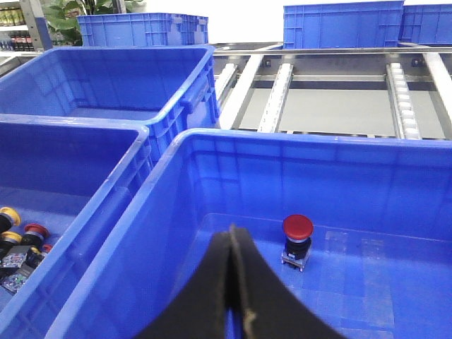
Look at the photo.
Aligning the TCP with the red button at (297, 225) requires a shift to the right.
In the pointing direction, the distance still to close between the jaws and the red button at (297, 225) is 291 mm.
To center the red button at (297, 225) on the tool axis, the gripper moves 89 mm to the right and 162 mm down.
